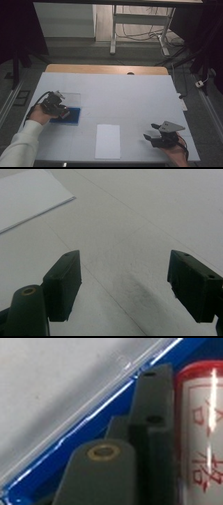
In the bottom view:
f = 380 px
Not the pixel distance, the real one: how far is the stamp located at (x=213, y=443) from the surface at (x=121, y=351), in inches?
The stamp located at (x=213, y=443) and the surface at (x=121, y=351) sit about 2.9 in from each other.
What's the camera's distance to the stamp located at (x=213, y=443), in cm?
Relative to the camera, the stamp located at (x=213, y=443) sits at a depth of 9.9 cm.
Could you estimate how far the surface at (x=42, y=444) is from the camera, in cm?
The camera is separated from the surface at (x=42, y=444) by 14.3 cm.
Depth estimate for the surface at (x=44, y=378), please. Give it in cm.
The surface at (x=44, y=378) has a depth from the camera of 16.4 cm.
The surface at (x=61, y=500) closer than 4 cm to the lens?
no
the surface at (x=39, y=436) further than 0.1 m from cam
yes
